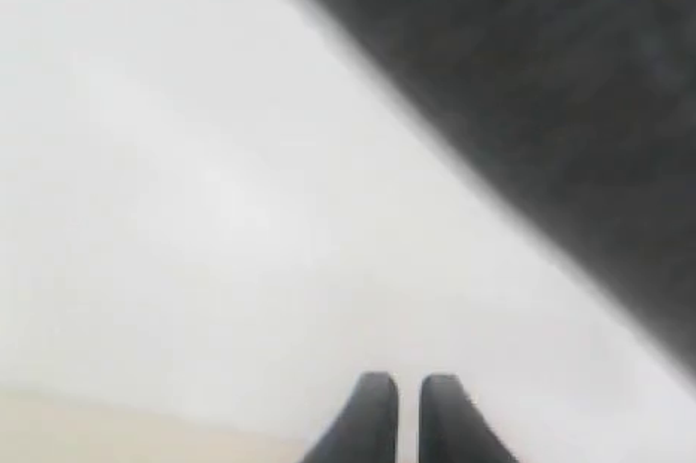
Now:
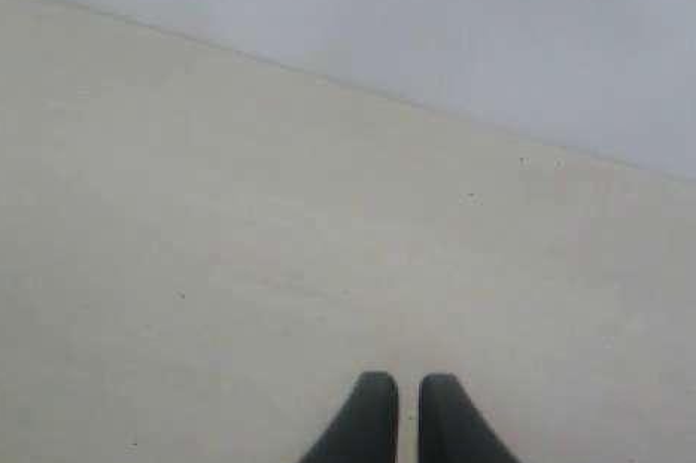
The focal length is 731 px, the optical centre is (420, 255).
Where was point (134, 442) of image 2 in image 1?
out of view
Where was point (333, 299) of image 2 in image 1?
out of view
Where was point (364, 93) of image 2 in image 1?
hidden
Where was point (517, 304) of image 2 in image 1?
out of view
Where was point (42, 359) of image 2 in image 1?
out of view
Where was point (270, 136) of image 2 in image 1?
out of view
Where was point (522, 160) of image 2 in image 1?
out of view
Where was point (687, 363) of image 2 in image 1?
out of view
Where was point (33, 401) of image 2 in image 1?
out of view
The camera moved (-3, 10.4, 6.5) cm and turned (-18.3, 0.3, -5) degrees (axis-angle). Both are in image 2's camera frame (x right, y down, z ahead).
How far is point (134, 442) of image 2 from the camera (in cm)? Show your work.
Same point in image 1: out of view, so can't triangulate
Depth by eye ≈ 30.4 cm
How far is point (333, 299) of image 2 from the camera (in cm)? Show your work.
Same point in image 1: out of view, so can't triangulate
Depth by eye ≈ 40.7 cm
